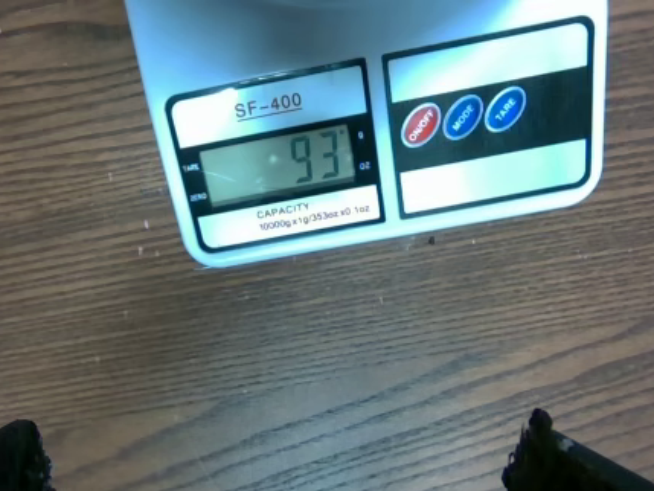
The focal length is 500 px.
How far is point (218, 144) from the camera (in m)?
0.17
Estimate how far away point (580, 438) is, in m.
0.21
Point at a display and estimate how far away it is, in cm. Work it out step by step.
Location: (288, 162)
Endpoints: (206, 178), (350, 152)
Apparent span = √((350 − 206)² + (178 − 152)²) = 146 px
True span ≈ 5.1 cm
Distance from the camera = focal length × true span ÷ apparent span = 500 × 5.1 ÷ 146 = 17.5 cm
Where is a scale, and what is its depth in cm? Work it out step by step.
Location: (369, 121)
Endpoints: (156, 133), (602, 133)
Apparent span = 602 − 156 = 446 px
True span ≈ 15.4 cm
Distance from the camera = focal length × true span ÷ apparent span = 500 × 15.4 ÷ 446 = 17.3 cm
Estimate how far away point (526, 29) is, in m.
0.16
